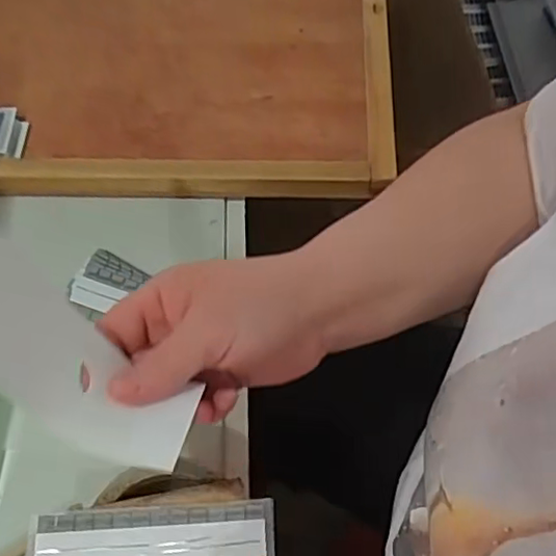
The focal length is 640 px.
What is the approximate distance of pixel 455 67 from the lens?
3.162ft

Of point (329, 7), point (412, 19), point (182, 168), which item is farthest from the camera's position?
point (412, 19)

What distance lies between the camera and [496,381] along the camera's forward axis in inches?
11.39

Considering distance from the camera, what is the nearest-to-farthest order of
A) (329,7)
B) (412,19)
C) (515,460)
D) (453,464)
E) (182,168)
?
(515,460) < (453,464) < (182,168) < (329,7) < (412,19)

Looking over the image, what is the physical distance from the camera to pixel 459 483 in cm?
28.9

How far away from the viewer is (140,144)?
0.541m

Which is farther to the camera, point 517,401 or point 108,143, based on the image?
point 108,143

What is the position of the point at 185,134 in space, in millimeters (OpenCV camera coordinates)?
(-77, -115, 548)

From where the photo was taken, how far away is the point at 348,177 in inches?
19.86

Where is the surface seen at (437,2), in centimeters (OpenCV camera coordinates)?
(22.4, -38.2, 97.6)

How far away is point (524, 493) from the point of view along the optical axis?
25.9 cm

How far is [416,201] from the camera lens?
14.85 inches

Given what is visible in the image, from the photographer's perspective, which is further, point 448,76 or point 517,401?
point 448,76

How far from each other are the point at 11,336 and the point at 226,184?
27.0cm

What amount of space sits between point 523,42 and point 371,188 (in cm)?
88.3

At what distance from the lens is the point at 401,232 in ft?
1.177

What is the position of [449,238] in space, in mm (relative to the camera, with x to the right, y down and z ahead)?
(95, -20, 365)

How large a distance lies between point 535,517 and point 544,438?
3.2cm

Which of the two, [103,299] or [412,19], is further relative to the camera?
[412,19]

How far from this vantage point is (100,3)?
63.7cm

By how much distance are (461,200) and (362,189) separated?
0.135 meters

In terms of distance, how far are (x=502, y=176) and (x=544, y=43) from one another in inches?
37.73

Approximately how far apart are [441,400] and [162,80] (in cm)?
38.9
